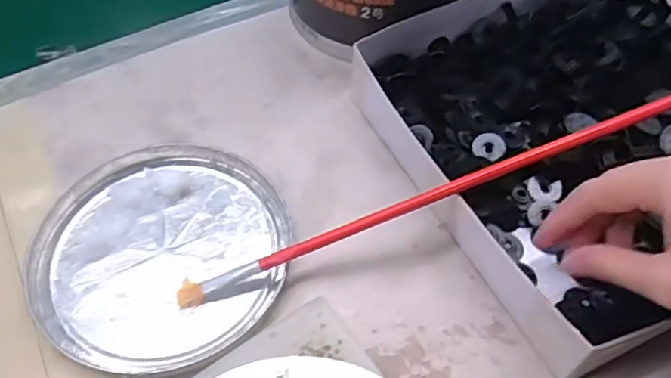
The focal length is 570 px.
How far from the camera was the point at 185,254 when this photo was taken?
0.293 meters

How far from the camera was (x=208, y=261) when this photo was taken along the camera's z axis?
0.290 m

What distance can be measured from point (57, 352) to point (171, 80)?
178 mm

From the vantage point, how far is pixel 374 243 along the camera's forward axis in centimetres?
30.1

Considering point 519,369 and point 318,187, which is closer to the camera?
point 519,369

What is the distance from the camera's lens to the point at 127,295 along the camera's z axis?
0.280m

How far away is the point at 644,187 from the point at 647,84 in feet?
0.478

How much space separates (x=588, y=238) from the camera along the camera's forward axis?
268 millimetres

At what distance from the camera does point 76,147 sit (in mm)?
333

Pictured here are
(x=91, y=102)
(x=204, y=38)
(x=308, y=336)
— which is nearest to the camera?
(x=308, y=336)

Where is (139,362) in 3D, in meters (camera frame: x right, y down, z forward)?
(-0.088, 0.078, 0.255)

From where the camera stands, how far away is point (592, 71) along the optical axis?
35.4cm

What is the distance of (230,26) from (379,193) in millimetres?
175

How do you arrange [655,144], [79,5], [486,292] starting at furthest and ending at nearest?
[79,5], [655,144], [486,292]

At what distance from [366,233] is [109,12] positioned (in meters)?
0.803

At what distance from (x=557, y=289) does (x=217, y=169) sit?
7.46 inches

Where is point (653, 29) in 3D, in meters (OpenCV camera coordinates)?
(0.197, -0.099, 0.365)

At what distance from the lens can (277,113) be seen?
0.353 m

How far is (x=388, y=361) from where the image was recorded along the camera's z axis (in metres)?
0.264

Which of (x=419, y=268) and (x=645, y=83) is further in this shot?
(x=645, y=83)

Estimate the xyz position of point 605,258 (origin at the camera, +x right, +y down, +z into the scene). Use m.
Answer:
(0.113, 0.029, 0.248)

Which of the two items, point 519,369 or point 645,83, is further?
point 645,83

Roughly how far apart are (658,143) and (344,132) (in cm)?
17.1
